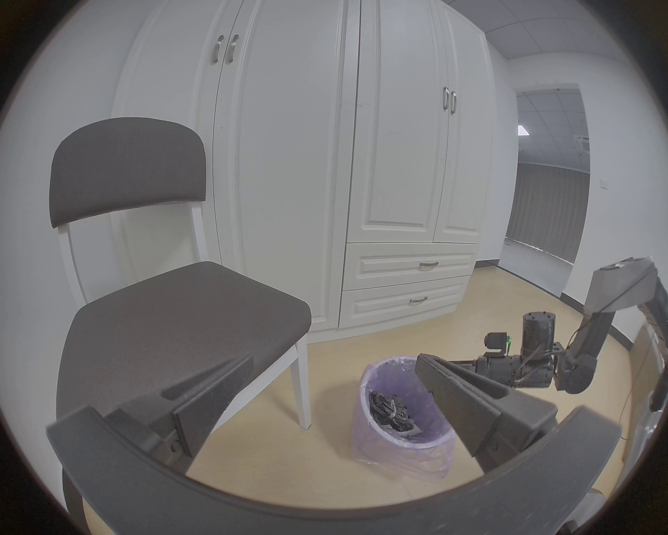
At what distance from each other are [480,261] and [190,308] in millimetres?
2519

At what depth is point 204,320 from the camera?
0.210 m

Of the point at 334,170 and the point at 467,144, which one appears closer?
the point at 334,170

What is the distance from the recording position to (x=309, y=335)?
28.66 inches

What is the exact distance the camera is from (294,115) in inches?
15.69

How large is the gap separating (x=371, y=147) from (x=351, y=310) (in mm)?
592

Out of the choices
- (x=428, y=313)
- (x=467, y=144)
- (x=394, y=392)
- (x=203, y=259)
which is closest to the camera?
(x=394, y=392)

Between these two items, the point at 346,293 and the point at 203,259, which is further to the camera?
the point at 346,293

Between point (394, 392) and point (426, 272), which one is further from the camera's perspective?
point (426, 272)

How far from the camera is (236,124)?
36.4 centimetres

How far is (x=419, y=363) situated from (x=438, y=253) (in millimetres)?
791

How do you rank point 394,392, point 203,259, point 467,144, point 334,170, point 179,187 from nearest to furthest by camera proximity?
1. point 179,187
2. point 394,392
3. point 203,259
4. point 334,170
5. point 467,144

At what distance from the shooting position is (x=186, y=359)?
148mm

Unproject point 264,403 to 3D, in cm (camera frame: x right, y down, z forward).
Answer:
(-22.3, 43.3, 47.4)

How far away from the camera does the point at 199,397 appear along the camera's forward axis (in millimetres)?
48

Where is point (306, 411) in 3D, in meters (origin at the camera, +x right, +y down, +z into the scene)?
(-0.068, 0.354, 0.371)

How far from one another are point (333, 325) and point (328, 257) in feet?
0.988

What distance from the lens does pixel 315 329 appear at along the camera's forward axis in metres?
0.713

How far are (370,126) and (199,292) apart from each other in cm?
62.3

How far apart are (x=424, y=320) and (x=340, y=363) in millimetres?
550

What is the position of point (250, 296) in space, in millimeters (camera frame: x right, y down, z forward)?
(-138, 46, 280)

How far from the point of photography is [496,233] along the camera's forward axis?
166.4 centimetres

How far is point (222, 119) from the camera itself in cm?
34.7
